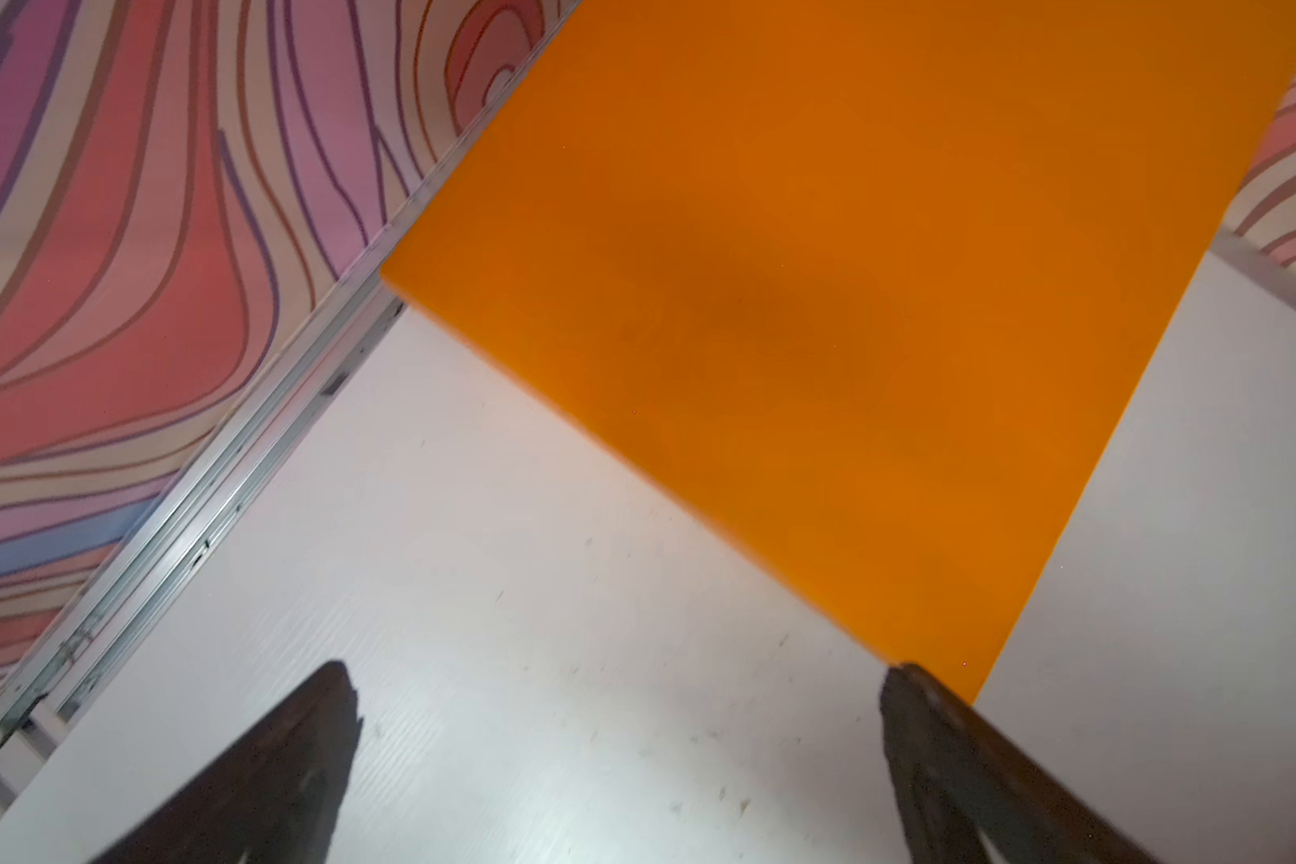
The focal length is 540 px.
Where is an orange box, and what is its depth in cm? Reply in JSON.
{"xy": [826, 216], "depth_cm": 20.1}
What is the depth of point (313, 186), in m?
0.30
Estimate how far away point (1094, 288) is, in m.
0.20
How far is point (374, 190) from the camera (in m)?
0.35
